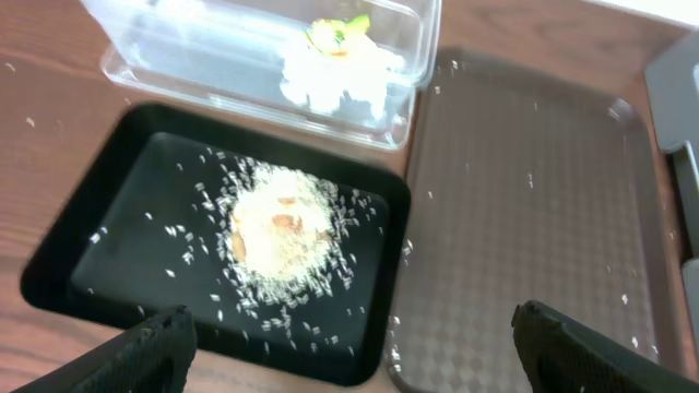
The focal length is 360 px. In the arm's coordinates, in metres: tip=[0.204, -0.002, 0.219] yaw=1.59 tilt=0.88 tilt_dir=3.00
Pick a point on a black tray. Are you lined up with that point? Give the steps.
Black tray: at (101, 282)
Going straight down, the gripper lands at: (300, 342)
Error right in the picture ≈ -0.166 m
Error up in the picture ≈ 0.044 m
Picture right, in the arm's axes = (cos(yaw), sin(yaw)) = (cos(1.59), sin(1.59)) = (-0.019, 1.000)
Picture up, in the arm's axes = (-sin(yaw), cos(yaw)) = (-1.000, -0.019)
Move = error right * picture right + error up * picture up = -0.166 * (-0.019, 1.000) + 0.044 * (-1.000, -0.019) = (-0.041, -0.167) m
Target = tip + move = (0.204, -0.002) + (-0.041, -0.167) = (0.163, -0.169) m
Distance to move = sqrt((-0.041)^2 + (-0.167)^2) = 0.172 m
Lined up (within 0.02 m)? 0.172 >= 0.02, so no
